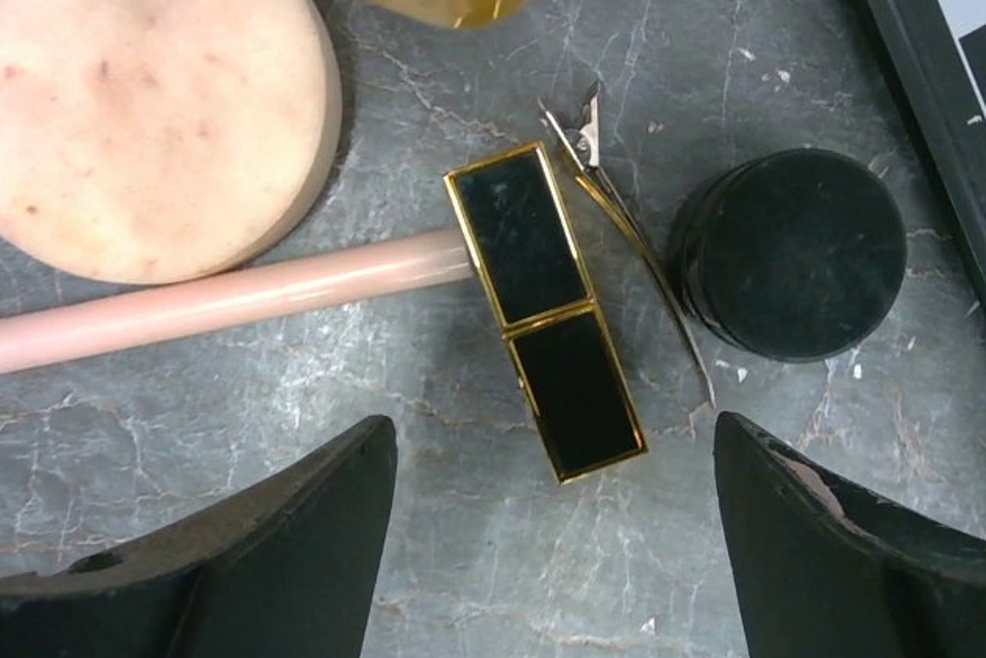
The pink stick at (147, 316) and the black gold-edged rectangular case at (507, 197): distance (cm)? Leave out the unit.
=> 8.9
What's the camera's distance to the black gold-edged rectangular case (cm)? Leave out the unit.
=> 14.5
Exceeds 4 centimeters in width: the black gold-edged rectangular case? Reply YES or NO.
=> NO.
Depth estimate for the pink stick, please. Give it in cm. Leave out the unit.
=> 15.6
how long the black gold-edged rectangular case is (cm)? Leave out the unit.
=> 7.3
